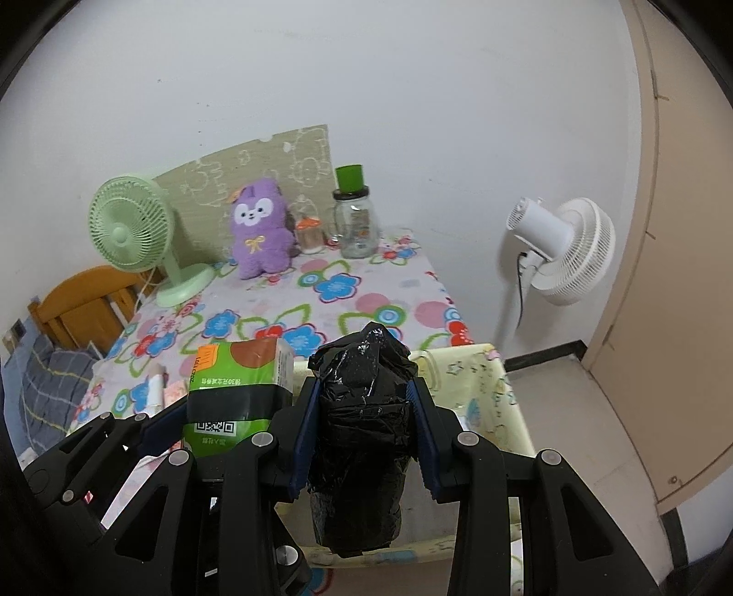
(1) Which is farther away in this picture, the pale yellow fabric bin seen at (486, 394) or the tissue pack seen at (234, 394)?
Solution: The pale yellow fabric bin.
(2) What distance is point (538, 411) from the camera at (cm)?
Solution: 98 cm.
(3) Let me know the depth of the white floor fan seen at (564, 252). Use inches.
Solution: 21 in.
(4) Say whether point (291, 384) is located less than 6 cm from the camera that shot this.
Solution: No.
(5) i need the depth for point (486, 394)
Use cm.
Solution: 21 cm.
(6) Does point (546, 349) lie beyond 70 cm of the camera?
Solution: Yes.
